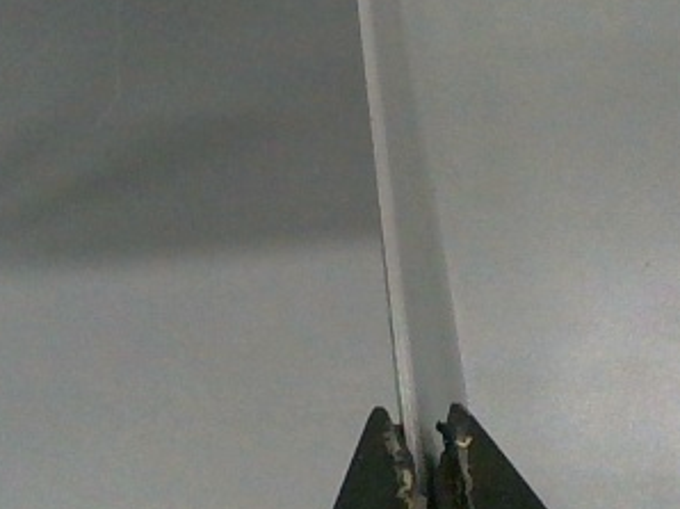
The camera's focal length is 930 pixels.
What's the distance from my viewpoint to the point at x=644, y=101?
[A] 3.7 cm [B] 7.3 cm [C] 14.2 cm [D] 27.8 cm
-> C
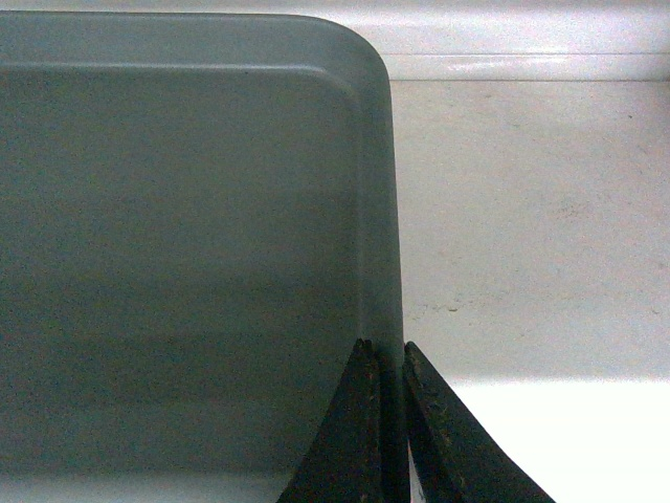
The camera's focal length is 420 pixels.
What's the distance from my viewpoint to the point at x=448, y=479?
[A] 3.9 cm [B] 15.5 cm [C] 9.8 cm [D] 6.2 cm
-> D
